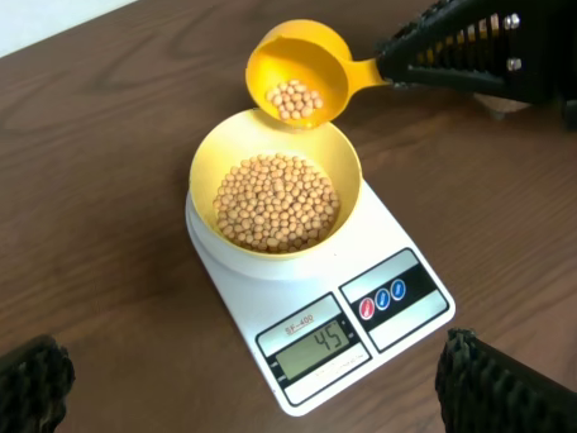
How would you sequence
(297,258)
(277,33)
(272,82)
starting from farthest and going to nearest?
(297,258)
(272,82)
(277,33)

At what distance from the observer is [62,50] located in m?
0.45

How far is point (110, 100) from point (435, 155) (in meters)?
0.33

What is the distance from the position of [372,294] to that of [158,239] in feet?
0.60

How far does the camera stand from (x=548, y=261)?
14.00 inches

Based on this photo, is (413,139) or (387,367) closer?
(387,367)

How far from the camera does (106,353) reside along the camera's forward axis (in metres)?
0.31

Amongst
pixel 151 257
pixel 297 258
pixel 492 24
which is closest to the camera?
pixel 492 24

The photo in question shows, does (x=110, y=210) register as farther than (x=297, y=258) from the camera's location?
Yes

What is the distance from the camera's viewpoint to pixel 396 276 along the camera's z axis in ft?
1.07

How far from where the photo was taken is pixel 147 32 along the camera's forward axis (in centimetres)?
46.4

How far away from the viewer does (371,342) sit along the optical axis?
1.005 feet

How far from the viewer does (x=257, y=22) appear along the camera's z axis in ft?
1.56

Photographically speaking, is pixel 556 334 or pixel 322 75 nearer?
pixel 322 75

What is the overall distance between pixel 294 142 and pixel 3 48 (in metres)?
0.36

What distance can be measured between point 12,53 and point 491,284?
21.52 inches

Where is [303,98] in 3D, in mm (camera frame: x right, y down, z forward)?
(9, -74, 260)

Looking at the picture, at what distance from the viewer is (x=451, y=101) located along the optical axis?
17.02 inches

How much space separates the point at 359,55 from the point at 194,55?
183 mm

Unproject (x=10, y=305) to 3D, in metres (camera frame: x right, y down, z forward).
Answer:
(-0.229, 0.074, 0.319)

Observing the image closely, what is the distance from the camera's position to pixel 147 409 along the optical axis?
292 millimetres

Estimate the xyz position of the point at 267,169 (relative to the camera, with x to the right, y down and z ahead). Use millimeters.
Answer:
(-17, -38, 328)

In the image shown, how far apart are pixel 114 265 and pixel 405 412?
254 millimetres
